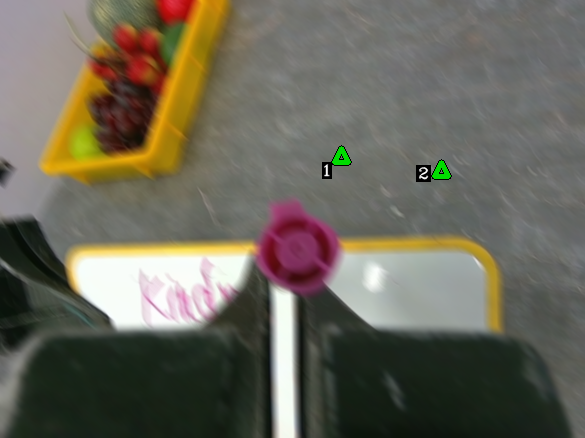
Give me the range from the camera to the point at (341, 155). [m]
0.395
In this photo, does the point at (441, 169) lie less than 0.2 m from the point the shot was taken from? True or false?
False
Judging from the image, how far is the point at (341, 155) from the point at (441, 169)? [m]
0.106
